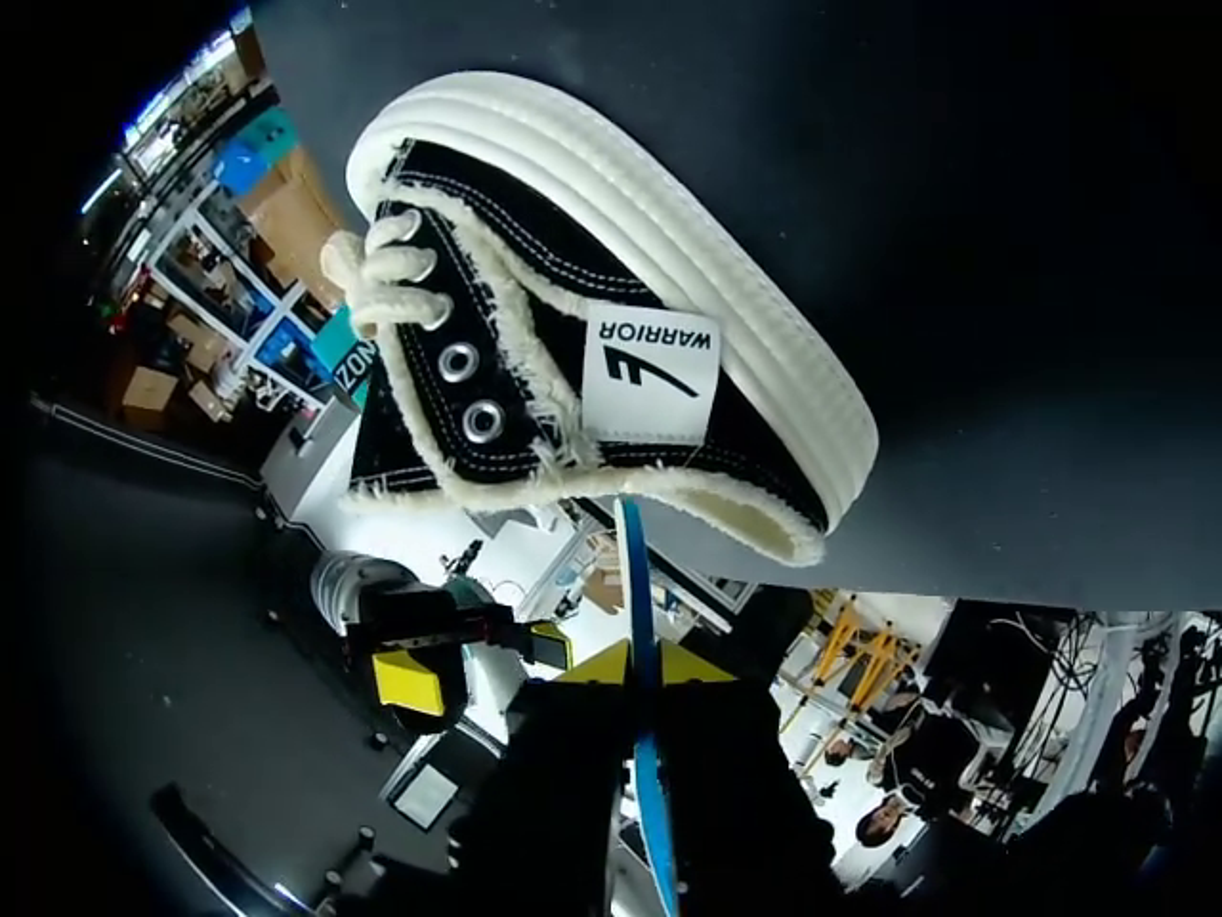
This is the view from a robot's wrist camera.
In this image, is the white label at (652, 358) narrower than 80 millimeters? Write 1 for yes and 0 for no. 1
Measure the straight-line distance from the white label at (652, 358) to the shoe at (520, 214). 56 millimeters
